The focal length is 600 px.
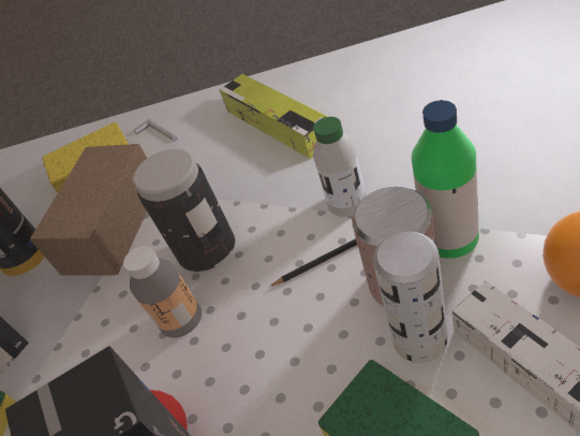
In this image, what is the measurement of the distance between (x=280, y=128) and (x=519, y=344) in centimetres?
42.7

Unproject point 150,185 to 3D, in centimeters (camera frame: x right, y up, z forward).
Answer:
(-13.8, 3.3, 61.9)

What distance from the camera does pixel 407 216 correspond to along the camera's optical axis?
0.536 metres

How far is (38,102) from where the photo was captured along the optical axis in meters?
2.665

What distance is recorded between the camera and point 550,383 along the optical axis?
47.5 centimetres

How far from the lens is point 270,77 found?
942 mm

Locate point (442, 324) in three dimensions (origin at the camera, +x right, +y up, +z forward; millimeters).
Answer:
(135, -95, 527)

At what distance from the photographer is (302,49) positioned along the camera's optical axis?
8.055ft

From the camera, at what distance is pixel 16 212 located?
749mm

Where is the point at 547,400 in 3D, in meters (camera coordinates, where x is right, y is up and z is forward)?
(0.215, -0.152, 0.491)

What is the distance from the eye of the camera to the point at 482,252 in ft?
2.041

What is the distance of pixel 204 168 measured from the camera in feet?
2.729

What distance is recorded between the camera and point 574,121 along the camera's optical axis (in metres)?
0.716
